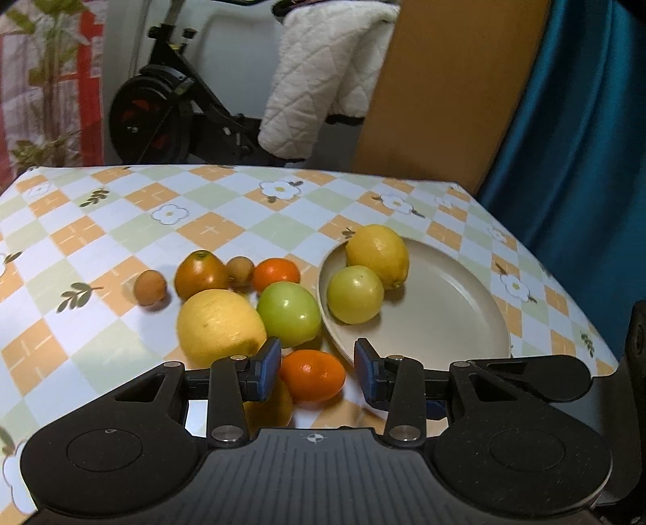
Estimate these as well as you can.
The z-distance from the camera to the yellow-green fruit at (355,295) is 9.1 in.
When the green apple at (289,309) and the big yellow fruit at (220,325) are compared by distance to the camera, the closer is the big yellow fruit.
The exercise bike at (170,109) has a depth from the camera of 35.5 in.
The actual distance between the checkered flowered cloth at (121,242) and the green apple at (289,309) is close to 7.7 in.
